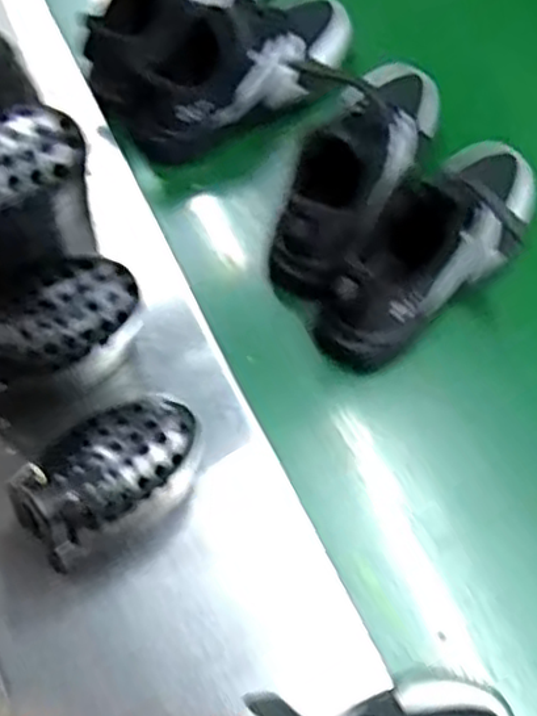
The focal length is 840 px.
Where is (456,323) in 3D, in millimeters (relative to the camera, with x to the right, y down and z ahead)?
(150, -27, 675)

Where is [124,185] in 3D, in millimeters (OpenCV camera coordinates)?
(-138, -164, 813)

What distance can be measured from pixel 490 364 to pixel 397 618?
0.688 ft

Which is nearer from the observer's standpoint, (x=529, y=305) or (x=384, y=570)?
(x=384, y=570)

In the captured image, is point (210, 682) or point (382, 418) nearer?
point (210, 682)

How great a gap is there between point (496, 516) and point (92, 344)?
0.32 m

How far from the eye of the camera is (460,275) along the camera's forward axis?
648 mm

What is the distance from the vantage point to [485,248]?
660mm

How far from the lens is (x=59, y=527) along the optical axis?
502 mm

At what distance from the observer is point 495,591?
60.2cm

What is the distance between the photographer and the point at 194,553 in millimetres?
609

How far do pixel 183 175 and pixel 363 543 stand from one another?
0.36 metres

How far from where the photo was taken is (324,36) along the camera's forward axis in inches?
29.75

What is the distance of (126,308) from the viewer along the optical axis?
0.57m

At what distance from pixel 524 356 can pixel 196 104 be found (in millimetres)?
341

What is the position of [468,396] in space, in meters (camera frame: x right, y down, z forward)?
(0.154, 0.030, 0.650)

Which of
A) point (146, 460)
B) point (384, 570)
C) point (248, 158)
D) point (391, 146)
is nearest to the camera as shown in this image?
point (146, 460)

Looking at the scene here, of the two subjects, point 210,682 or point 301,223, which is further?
point 301,223

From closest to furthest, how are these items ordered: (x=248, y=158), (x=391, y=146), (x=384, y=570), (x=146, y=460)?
(x=146, y=460) < (x=384, y=570) < (x=391, y=146) < (x=248, y=158)

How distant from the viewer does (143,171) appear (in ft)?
2.72

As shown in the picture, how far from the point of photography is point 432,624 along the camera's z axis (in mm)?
586

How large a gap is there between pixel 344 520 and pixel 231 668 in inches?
5.59

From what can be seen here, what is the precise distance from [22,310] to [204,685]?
10.89 inches
